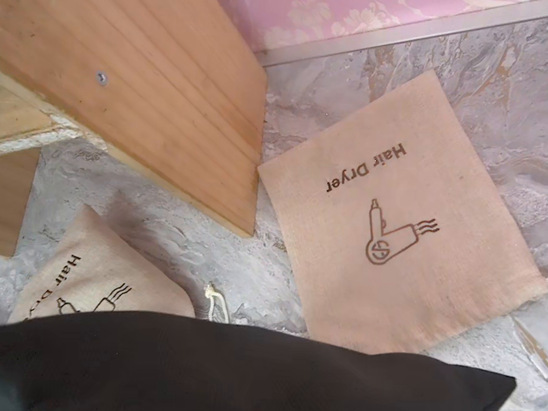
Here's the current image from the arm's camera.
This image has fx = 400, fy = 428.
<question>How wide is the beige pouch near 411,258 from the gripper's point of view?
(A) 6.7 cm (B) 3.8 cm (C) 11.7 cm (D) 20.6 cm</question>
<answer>(D)</answer>
